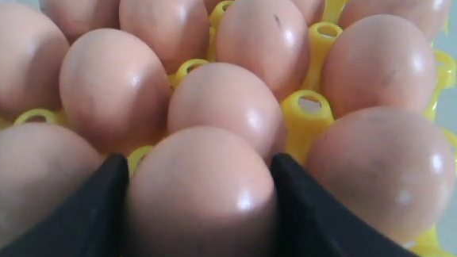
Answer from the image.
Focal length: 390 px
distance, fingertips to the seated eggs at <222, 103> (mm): 25
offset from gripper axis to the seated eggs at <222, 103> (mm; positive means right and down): 7, -23
